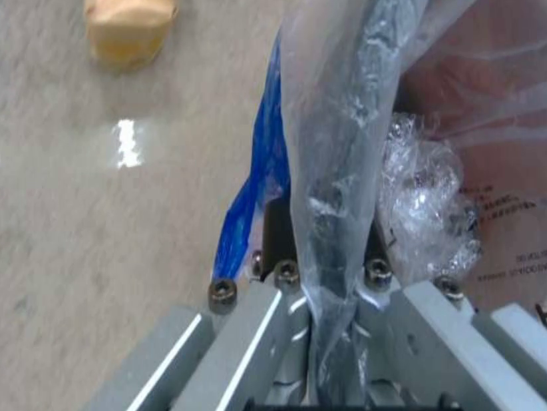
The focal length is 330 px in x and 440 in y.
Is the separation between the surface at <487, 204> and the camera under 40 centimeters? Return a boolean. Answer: True
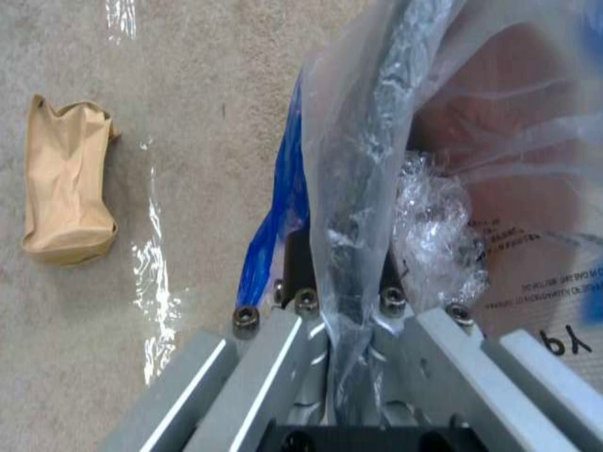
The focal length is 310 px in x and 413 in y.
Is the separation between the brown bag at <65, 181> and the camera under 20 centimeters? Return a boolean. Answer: False
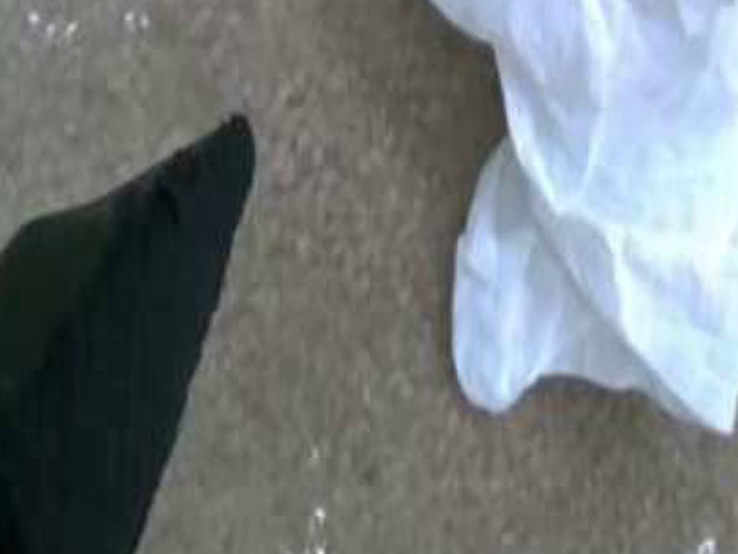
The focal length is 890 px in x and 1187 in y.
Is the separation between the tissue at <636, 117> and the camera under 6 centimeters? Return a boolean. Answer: False
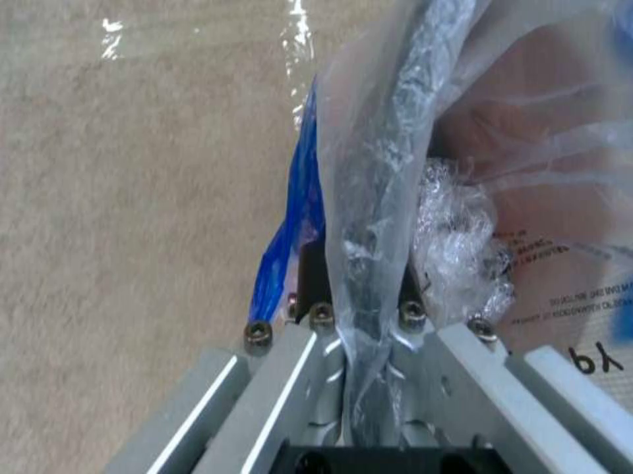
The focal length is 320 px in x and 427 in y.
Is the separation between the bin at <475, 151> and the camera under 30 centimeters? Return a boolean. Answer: True
